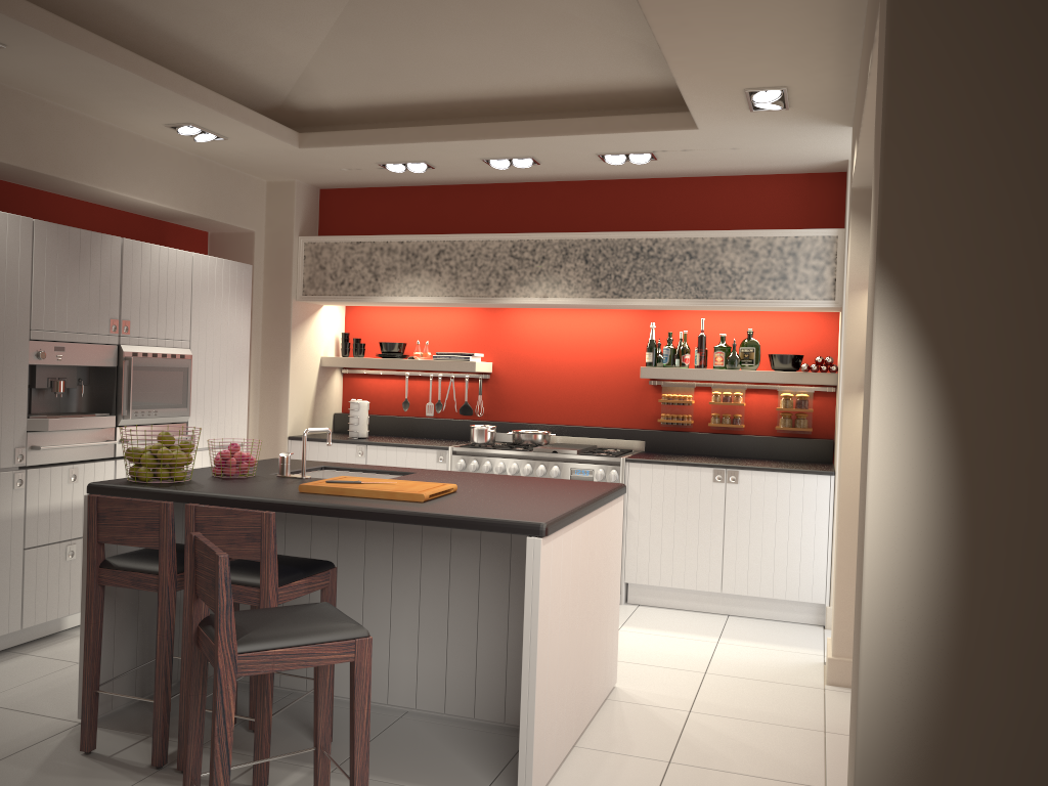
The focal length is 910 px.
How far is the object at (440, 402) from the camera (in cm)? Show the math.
Endpoints: (439, 374), (439, 413)
True size ≈ 32.2 cm
Apparent size = 413 − 374 = 39 px
Depth = focal length × true size ÷ apparent size = 910 × 32.2 ÷ 39 = 751.3 cm
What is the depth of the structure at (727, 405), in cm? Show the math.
Endpoints: (727, 384), (727, 431)
True size ≈ 35.0 cm
Apparent size = 431 − 384 = 47 px
Depth = focal length × true size ÷ apparent size = 910 × 35.0 ÷ 47 = 677.7 cm
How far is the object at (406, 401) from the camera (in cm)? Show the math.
Endpoints: (431, 373), (431, 417)
True size ≈ 36.1 cm
Apparent size = 417 − 373 = 44 px
Depth = focal length × true size ÷ apparent size = 910 × 36.1 ÷ 44 = 746.6 cm
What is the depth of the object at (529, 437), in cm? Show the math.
Endpoints: (510, 434), (553, 434)
True size ≈ 33.3 cm
Apparent size = 553 − 510 = 43 px
Depth = focal length × true size ÷ apparent size = 910 × 33.3 ÷ 43 = 704.7 cm
